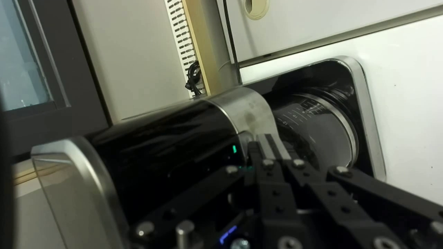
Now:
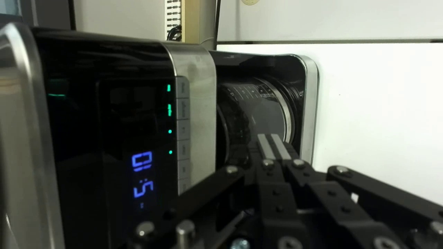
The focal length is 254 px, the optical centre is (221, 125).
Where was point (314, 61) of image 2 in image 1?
[353, 57]
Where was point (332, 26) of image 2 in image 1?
[354, 13]
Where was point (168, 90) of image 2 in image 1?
[234, 152]
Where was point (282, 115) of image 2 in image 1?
[341, 127]
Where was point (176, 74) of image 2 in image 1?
[238, 131]
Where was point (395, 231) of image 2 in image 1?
on the gripper
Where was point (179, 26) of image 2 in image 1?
[196, 61]
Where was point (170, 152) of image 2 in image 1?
hidden
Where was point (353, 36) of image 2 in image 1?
[382, 17]
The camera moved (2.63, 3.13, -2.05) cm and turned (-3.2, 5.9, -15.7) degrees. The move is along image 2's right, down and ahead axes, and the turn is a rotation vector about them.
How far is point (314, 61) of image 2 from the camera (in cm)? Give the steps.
Same point in image 1: (353, 57)
Lens distortion: small
Corrected for the turn = (353, 57) rotated by (3.2, -5.9, 15.7) degrees = (338, 79)
Parallax in x = 338 - 314 = 24 px
Pixels from centre = 338 - 221 = 117 px
Depth = (focal length × move right - pixels from centre × move ahead) / parallax = (254 × 2.63 - 117 × (-2.05)) / 24 = (668.02 - (-239.85)) / 24 = 907.87 / 24 = 37.8 cm
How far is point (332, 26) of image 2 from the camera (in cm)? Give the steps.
Same point in image 1: (354, 13)
Lens distortion: small
Corrected for the turn = (354, 13) rotated by (3.2, -5.9, 15.7) degrees = (351, 38)
Parallax in x = 351 - 332 = 19 px
Pixels from centre = 351 - 221 = 130 px
Depth = (focal length × move right - pixels from centre × move ahead) / parallax = (254 × 2.63 - 130 × (-2.05)) / 19 = (668.02 - (-266.5)) / 19 = 934.52 / 19 = 49.2 cm
